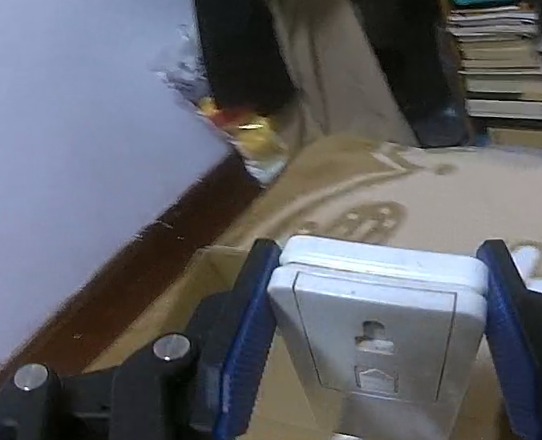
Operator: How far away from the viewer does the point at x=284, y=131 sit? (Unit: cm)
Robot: About 116.0 centimetres.
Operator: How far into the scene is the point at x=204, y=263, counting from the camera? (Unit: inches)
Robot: Looks like 12.8 inches.
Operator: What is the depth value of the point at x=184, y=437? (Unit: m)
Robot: It's 0.072 metres away.
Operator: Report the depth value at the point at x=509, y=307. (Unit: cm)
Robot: 8.5 centimetres or so.
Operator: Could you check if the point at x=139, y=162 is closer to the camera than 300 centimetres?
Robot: yes
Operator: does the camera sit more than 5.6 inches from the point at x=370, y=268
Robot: no
